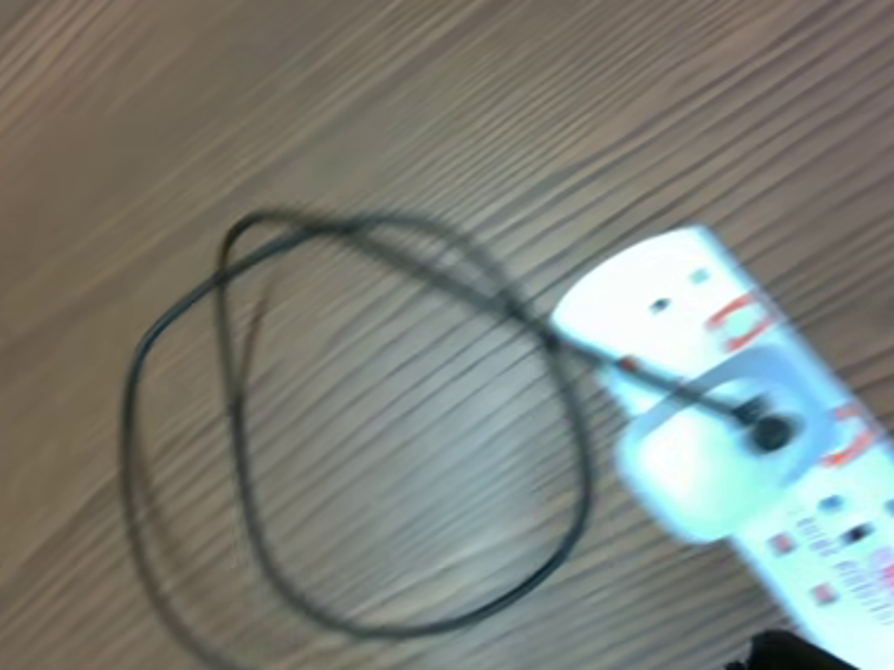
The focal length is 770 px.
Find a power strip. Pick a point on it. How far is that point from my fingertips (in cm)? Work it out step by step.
Where the fingertips would meet: pixel (372, 666), depth ≈ 9.5 cm
Power strip: pixel (878, 567), depth ≈ 27.1 cm
Forward = object depth − fingertip depth = 27.1 − 9.5 = 17.6 cm
Right of the fingertips ≈ 18.0 cm
Down from the fingertips ≈ 3.0 cm
Total distance = √(forward² + right² + down²) = √(17.6² + 18.0² + 3.0²) = 25.4 cm
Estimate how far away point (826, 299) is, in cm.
30.3
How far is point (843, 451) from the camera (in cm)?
27.8
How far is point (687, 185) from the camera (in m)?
0.321
